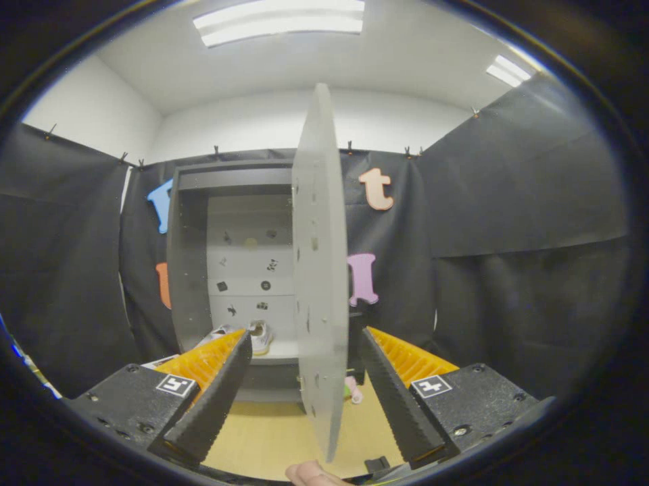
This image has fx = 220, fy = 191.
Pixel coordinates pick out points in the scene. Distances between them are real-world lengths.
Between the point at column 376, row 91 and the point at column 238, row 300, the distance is 2118 millimeters.
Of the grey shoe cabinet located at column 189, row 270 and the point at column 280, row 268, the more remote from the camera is the point at column 280, row 268.
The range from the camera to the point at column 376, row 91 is 1492 millimeters.
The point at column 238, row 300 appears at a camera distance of 777 millimeters.
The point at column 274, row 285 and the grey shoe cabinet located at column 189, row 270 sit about 327 millimeters from each other.
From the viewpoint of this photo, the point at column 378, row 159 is 1241 millimeters away.
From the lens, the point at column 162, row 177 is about 911 millimeters away.
